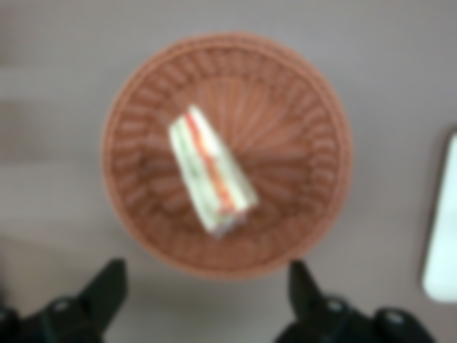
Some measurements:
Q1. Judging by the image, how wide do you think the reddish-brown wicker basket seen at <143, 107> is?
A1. 289 millimetres.

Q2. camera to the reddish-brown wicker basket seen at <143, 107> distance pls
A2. 331 millimetres.

